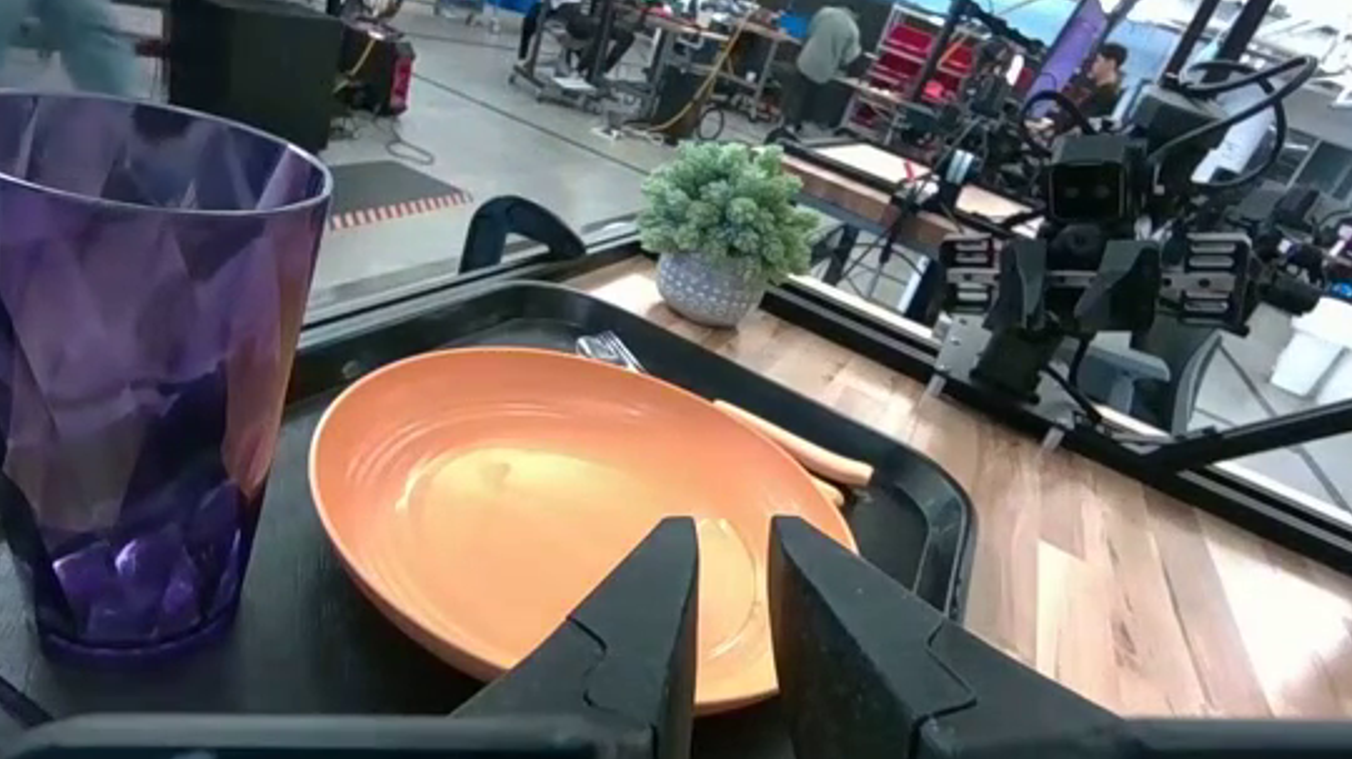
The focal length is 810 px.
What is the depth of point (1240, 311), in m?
0.494
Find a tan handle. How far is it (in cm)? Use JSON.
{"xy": [857, 474], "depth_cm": 50.0}
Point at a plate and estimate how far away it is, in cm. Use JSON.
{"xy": [507, 459], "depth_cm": 41.1}
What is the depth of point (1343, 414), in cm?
62.2
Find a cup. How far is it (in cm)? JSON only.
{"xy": [128, 216], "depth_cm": 18.6}
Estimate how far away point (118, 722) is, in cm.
3.5
